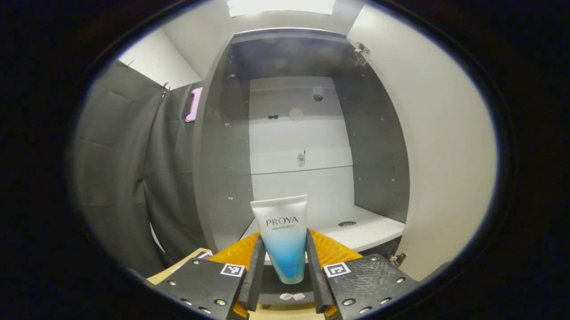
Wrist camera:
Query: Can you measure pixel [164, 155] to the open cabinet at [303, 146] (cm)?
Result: around 32.5cm
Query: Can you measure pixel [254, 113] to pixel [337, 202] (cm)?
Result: around 18.2cm
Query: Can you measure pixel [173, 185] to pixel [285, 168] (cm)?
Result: around 27.1cm
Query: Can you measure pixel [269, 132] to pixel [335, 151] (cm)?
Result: around 9.4cm
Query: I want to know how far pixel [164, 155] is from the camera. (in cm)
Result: around 26.0cm
